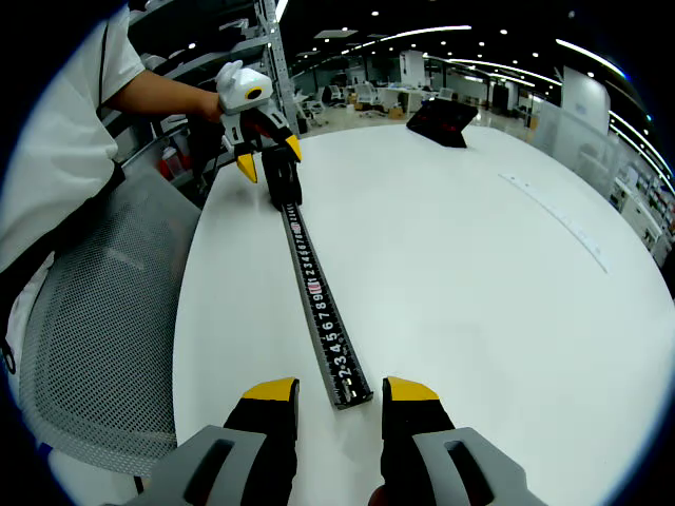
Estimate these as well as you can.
the spot at pixel (212,286) distance to camera - 226 millimetres.
lens-to-spot at pixel (425,170) distance - 350 millimetres.
nearer the camera, the spot at pixel (220,383) or the spot at pixel (243,289) - The spot at pixel (220,383).
lens-to-spot at pixel (159,296) distance - 219 millimetres.
depth of the spot at pixel (482,173) - 338 millimetres.
the spot at pixel (324,274) camera range - 203 millimetres.
